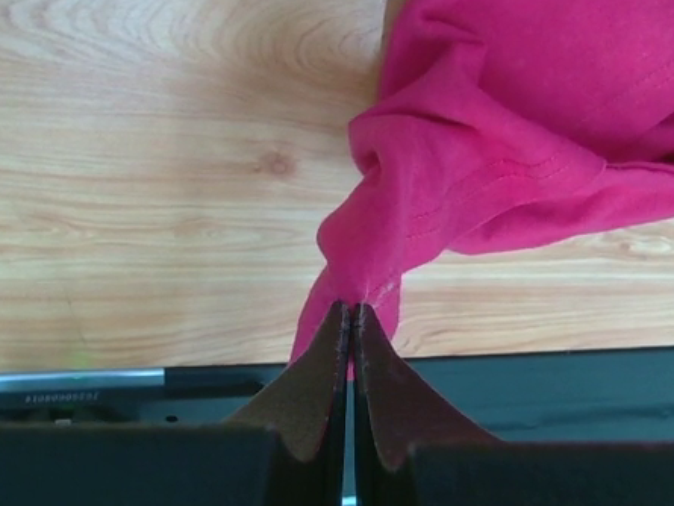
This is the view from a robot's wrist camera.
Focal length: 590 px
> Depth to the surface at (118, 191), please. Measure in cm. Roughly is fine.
24 cm
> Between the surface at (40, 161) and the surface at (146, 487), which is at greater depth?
The surface at (40, 161)
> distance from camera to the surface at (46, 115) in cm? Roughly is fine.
22 cm
